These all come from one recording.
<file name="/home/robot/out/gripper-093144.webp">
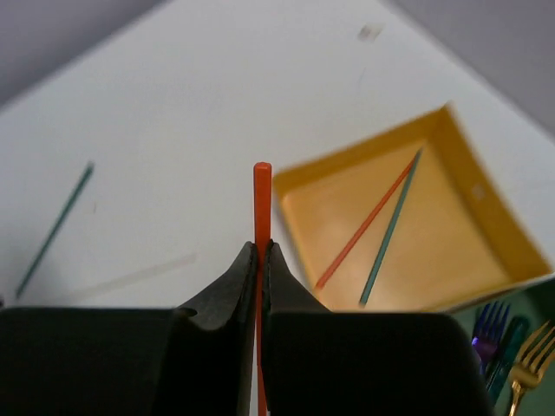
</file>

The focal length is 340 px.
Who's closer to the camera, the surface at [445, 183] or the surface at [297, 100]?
Looking at the surface at [445, 183] and the surface at [297, 100], what sits nearer the lens is the surface at [445, 183].

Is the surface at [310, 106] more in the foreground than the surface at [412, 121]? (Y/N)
N

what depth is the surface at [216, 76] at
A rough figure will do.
The camera is separated from the surface at [216, 76] by 47 cm.

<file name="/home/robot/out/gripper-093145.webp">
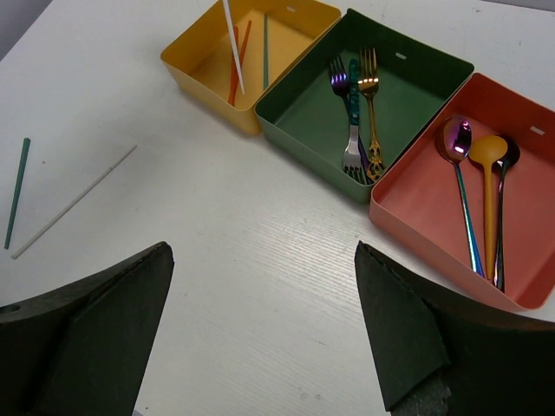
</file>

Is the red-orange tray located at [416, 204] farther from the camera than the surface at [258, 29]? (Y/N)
N

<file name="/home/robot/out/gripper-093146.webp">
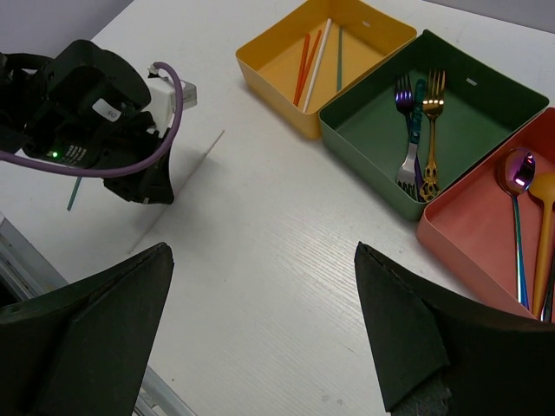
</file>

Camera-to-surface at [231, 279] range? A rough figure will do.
The surface at [231, 279] sits 43 cm from the camera.

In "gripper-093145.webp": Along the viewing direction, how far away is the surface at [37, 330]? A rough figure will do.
In camera coordinates, the surface at [37, 330] has a depth of 7 cm.

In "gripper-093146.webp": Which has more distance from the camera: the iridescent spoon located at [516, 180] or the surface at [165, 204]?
Between the iridescent spoon located at [516, 180] and the surface at [165, 204], the one that lies farther from the camera is the surface at [165, 204].

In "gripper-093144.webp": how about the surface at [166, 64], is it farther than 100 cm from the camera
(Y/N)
N

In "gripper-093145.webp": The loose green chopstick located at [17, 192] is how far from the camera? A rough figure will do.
The estimated depth of the loose green chopstick located at [17, 192] from the camera is 52 cm.

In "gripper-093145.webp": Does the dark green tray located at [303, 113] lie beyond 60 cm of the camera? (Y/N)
N

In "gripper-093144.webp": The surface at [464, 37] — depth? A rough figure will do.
The depth of the surface at [464, 37] is 41 cm.

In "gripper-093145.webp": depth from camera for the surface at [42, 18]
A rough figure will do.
The surface at [42, 18] is at a depth of 67 cm.

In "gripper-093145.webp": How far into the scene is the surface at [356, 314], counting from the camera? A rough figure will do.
Relative to the camera, the surface at [356, 314] sits at a depth of 37 cm.

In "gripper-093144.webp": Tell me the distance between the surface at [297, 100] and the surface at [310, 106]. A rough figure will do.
Going straight from the surface at [297, 100] to the surface at [310, 106] covers 2 cm.

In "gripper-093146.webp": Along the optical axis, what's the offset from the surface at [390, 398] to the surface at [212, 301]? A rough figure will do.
Measured from the camera, the surface at [212, 301] sits behind the surface at [390, 398] by 32 cm.

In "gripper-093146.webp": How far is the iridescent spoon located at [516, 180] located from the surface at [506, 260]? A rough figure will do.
A string stretched from the iridescent spoon located at [516, 180] to the surface at [506, 260] would measure 10 cm.

